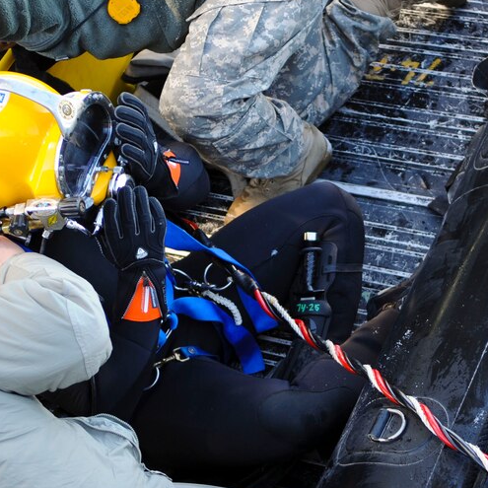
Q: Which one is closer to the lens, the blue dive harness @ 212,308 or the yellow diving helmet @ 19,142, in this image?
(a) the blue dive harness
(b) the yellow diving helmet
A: (b)
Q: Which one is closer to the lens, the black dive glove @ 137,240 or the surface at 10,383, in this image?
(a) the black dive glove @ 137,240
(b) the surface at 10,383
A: (b)
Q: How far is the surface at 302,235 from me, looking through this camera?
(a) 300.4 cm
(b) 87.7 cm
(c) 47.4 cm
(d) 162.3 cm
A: (a)
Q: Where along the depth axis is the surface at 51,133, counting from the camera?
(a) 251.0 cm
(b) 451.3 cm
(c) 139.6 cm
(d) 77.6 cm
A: (a)
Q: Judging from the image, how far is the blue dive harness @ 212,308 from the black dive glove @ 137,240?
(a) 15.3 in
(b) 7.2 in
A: (a)
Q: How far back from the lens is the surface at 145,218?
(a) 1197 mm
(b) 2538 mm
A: (b)
